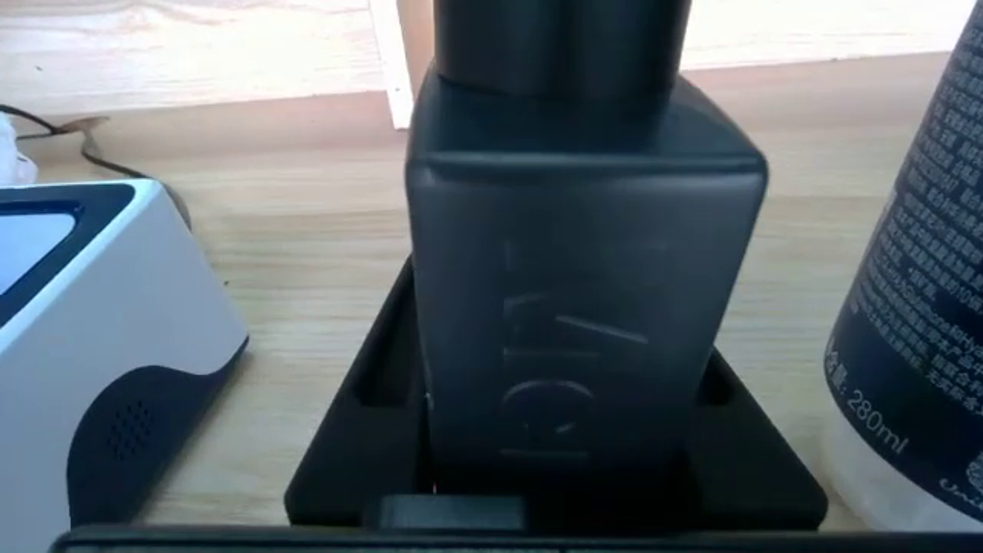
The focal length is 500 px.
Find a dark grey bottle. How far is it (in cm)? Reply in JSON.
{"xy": [589, 175], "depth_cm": 4.9}
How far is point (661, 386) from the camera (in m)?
0.065
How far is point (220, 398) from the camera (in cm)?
16.8
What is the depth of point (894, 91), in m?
0.298
